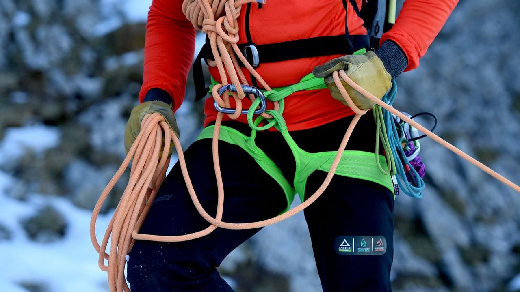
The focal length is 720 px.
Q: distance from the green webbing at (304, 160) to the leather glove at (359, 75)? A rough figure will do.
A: Approximately 24 cm
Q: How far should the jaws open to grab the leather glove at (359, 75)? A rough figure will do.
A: Approximately 10 cm
